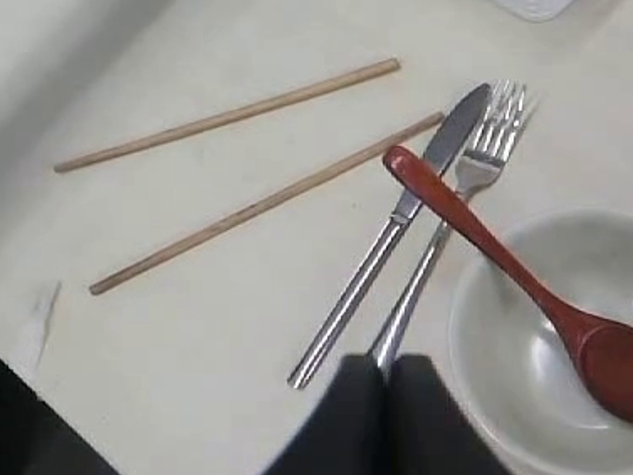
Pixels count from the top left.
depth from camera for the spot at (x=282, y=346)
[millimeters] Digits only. 468
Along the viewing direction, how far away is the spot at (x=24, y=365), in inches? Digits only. 20.3
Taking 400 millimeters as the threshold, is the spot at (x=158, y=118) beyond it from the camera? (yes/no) Yes
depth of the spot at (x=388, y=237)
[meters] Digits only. 0.473
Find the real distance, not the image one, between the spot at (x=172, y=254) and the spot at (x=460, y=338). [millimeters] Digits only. 201
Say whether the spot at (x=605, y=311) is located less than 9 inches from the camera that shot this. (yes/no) No
